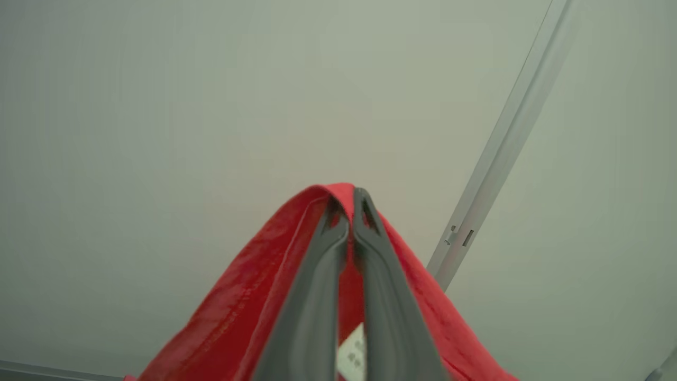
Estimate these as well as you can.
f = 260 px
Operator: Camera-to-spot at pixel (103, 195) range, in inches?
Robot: 13.4
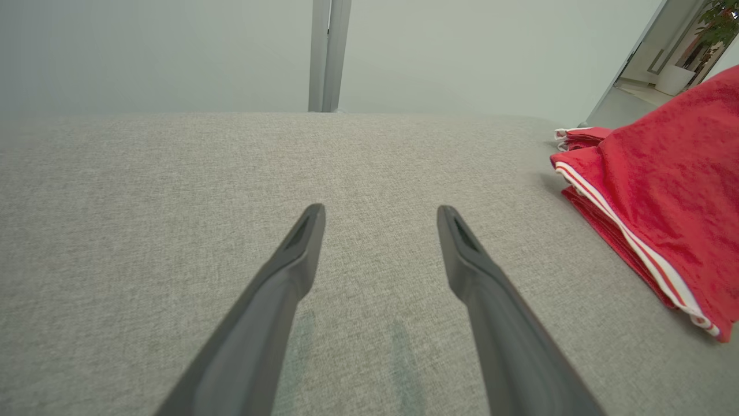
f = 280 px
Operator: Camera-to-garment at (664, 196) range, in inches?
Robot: 9.1
